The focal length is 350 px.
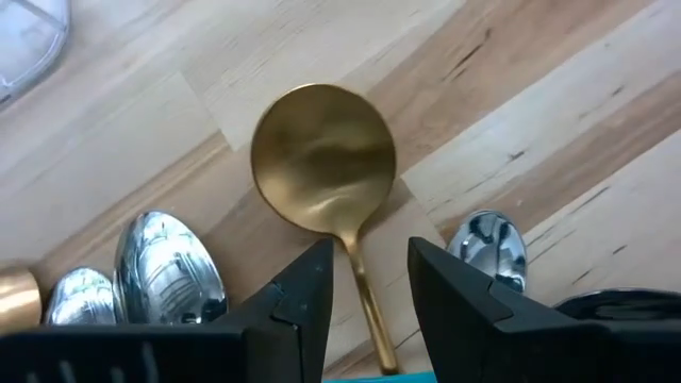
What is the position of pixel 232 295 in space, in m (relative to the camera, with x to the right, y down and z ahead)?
(-0.044, 0.040, 0.137)

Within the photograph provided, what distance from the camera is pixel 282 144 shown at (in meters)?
0.12

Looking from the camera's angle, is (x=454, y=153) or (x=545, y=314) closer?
(x=545, y=314)

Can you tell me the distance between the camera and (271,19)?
0.14 m

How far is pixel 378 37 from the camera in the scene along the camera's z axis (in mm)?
143

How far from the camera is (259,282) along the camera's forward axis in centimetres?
13.8

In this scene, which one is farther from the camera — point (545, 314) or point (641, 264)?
point (641, 264)

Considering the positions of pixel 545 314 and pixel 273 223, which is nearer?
pixel 545 314

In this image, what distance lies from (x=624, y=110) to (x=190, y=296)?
187mm

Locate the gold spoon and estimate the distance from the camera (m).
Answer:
(325, 160), 0.121 m

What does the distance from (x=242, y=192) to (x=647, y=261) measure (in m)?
0.16

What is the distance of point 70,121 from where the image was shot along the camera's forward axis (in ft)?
0.47

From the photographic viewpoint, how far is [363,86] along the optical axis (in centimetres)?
14.1

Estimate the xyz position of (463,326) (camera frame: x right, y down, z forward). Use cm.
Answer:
(2.4, 2.7, 6.9)

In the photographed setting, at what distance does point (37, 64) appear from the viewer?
14.2 centimetres

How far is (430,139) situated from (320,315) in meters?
0.09

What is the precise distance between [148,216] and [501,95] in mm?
151

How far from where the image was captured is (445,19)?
143 mm
